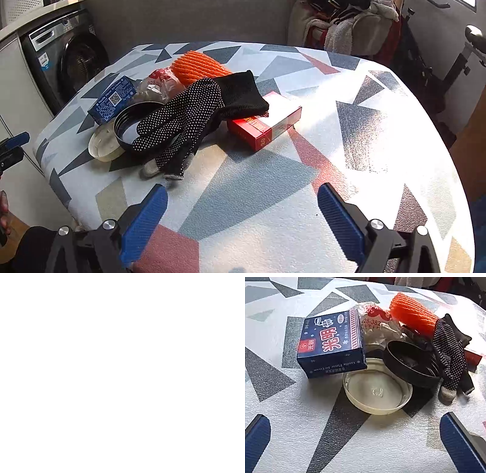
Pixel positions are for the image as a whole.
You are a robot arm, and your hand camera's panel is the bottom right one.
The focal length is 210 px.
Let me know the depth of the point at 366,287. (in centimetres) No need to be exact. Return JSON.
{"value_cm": 57}

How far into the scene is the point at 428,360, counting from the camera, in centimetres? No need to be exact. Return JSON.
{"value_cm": 33}

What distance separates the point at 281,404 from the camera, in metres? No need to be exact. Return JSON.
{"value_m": 0.23}

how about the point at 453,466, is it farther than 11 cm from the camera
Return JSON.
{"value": true}

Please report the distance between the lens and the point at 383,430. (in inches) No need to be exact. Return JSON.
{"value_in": 9}

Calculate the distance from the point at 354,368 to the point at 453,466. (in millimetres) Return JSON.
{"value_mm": 170}

